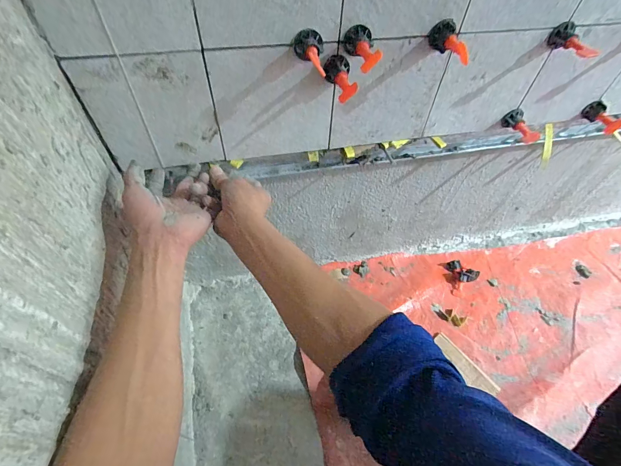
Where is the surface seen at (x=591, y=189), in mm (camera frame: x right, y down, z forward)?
(686, -107, 808)

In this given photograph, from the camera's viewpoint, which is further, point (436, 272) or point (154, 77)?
point (436, 272)

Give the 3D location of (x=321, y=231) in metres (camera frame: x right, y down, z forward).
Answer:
(0.023, -0.002, 0.692)

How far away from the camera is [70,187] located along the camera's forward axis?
310 mm

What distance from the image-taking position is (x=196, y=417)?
596mm

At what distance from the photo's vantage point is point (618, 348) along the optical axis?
2.305 ft

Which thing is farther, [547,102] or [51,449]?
[547,102]

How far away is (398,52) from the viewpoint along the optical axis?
1.315 ft

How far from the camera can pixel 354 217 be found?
682 millimetres

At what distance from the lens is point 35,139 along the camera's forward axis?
0.270 m

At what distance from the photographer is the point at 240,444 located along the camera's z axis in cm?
59.0

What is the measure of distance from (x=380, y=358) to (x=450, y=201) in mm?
529

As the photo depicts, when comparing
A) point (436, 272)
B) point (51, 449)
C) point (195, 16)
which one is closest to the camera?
point (51, 449)

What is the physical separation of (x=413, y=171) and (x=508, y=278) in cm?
41.9

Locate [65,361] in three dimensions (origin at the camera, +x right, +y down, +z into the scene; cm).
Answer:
(-19.3, 10.1, 26.0)

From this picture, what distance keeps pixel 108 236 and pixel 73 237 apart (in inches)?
3.28

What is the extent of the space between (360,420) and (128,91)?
401 mm

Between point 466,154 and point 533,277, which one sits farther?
point 533,277

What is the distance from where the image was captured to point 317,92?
1.374 feet

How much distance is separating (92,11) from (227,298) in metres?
0.563

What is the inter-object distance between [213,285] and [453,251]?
607 millimetres

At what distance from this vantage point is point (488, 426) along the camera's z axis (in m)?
0.216

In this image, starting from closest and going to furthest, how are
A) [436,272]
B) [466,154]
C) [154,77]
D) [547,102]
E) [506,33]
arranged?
[154,77] → [506,33] → [547,102] → [466,154] → [436,272]
